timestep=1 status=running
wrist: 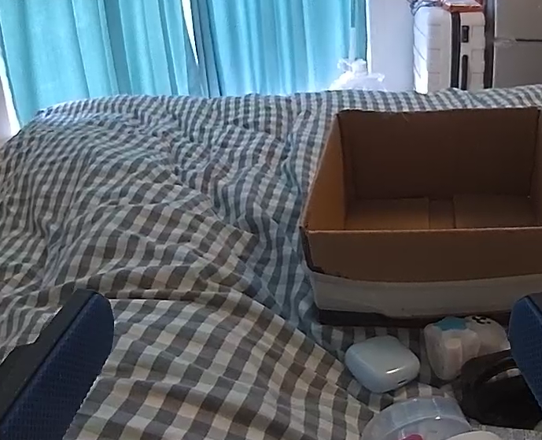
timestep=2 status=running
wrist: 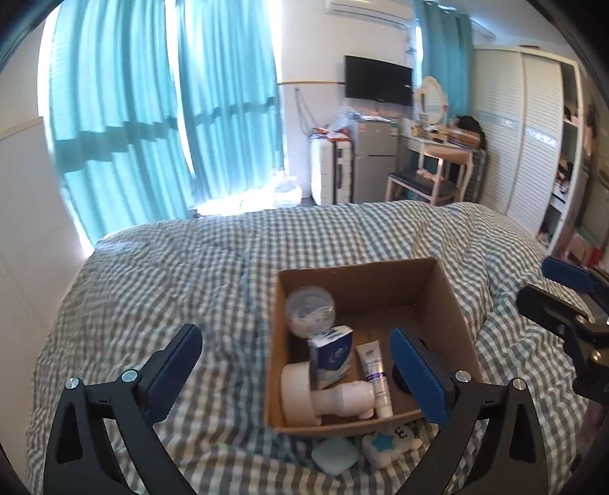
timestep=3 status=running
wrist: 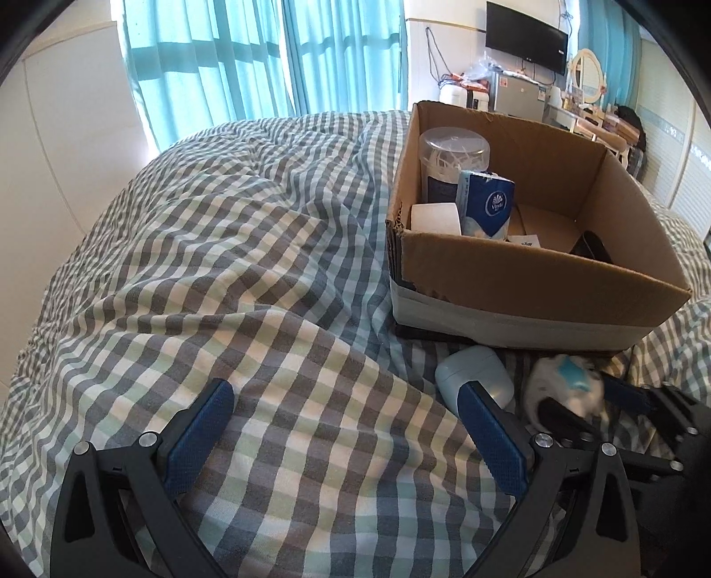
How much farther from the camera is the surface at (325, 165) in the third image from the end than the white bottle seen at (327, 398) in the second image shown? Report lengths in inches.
7.3 in

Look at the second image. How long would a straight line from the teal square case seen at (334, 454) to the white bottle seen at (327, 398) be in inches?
around 2.9 in

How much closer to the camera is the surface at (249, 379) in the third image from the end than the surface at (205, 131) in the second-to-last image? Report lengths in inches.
61.4 in

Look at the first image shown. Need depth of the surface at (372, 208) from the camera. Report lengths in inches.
around 20.6 in

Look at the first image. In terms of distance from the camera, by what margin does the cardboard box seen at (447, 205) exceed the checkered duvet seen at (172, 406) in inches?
around 10.2 in

